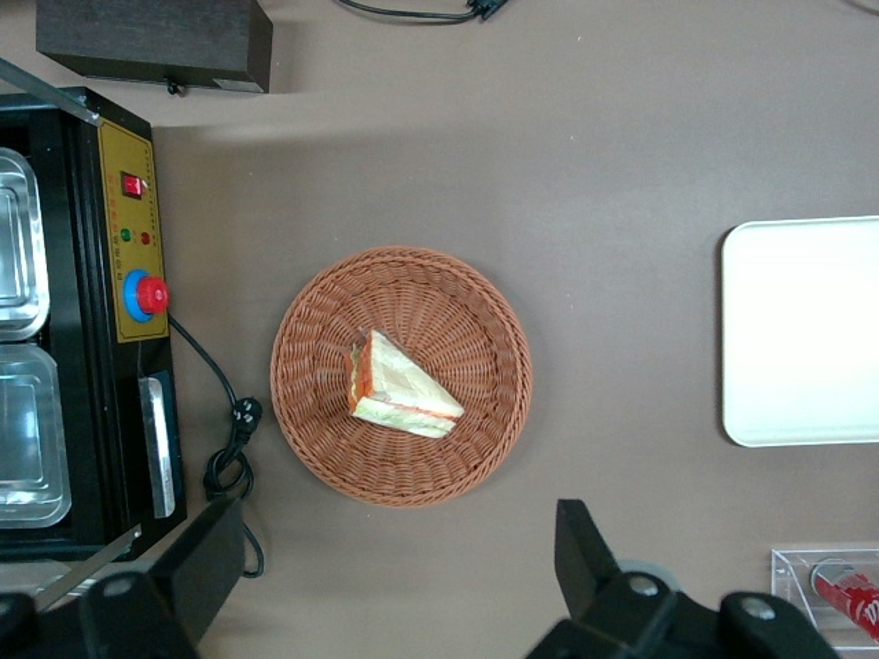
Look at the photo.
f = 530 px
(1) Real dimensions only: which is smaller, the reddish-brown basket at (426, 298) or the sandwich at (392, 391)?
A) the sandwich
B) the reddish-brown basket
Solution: A) the sandwich
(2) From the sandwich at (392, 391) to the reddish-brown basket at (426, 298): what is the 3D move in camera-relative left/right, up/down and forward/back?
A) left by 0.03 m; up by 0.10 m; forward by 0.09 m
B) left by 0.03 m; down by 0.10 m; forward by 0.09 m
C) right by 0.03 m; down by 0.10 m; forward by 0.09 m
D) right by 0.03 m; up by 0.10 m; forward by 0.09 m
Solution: D) right by 0.03 m; up by 0.10 m; forward by 0.09 m
